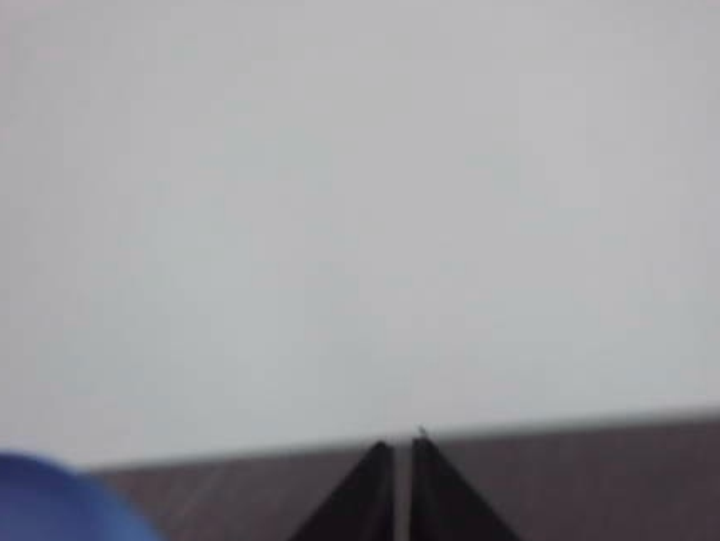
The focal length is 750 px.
<question>Need depth of the point at [300, 491] from the camera. Use centimetres.</question>
<answer>The camera is 69.2 cm from the point at [300, 491].</answer>
<question>How far into the scene is the point at [484, 370], counting from the camera? Use centimetres.</question>
<answer>That's 75.9 cm.</answer>
<question>Is the separation between the point at [560, 488] and the camera under 110 cm? Reply YES or NO.</question>
<answer>YES.</answer>
<question>depth of the point at [188, 131]
Use centimetres.</question>
<answer>I'd say 74.7 cm.</answer>
<question>Depth reading at the point at [513, 124]? Use centimetres.</question>
<answer>Approximately 70.8 cm.</answer>
<question>What is the depth value of the point at [195, 510]? Use centimetres.</question>
<answer>The camera is 68.6 cm from the point at [195, 510].</answer>
<question>the depth at the point at [409, 476]? Use centimetres.</question>
<answer>It's about 69.1 cm away.</answer>
<question>Distance, the point at [300, 491] to the point at [409, 476]? Use centimetres.</question>
<answer>They're about 10.1 cm apart.</answer>
